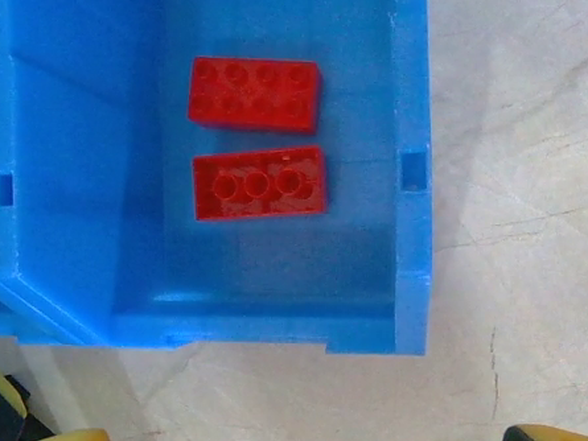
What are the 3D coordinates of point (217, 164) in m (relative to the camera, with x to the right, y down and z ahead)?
(-0.038, -0.027, 0.261)

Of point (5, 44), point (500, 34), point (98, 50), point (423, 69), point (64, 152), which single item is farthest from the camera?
point (500, 34)

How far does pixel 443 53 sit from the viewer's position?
0.865 feet

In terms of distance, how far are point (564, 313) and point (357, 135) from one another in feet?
0.440

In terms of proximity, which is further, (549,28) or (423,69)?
(549,28)

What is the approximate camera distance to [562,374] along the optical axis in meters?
0.244

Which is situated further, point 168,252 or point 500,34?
point 168,252

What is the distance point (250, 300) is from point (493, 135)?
0.149 meters

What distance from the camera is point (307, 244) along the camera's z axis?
0.892ft

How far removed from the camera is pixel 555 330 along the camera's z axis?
246 millimetres

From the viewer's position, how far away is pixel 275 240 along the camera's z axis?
0.276 meters

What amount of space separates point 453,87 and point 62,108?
0.180 meters

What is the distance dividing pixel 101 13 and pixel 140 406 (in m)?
0.206

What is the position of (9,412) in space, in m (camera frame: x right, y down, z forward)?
(-0.142, 0.096, 0.252)

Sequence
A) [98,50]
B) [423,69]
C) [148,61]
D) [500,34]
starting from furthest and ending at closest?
1. [148,61]
2. [500,34]
3. [98,50]
4. [423,69]

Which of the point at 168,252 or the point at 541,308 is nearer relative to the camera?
the point at 541,308

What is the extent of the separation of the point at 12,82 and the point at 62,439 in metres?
0.147

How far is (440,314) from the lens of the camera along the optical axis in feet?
0.846

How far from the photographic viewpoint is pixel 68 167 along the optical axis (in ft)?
0.693

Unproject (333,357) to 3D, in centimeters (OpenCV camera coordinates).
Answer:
(2.1, 7.2, 26.9)

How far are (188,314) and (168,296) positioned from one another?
0.176 ft

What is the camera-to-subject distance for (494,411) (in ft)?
0.819

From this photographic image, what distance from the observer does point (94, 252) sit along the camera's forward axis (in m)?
0.224
